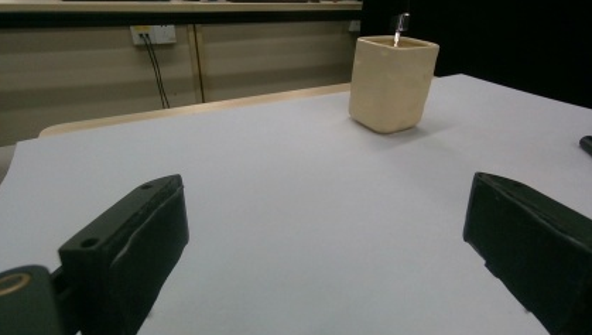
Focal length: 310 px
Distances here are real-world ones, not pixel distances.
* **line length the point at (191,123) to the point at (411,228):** 302 mm.
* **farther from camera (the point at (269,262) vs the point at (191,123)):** The point at (191,123).
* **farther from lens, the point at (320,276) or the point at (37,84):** The point at (37,84).
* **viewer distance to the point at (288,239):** 235 mm.
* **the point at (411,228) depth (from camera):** 251 mm.
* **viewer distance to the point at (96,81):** 1255 mm.
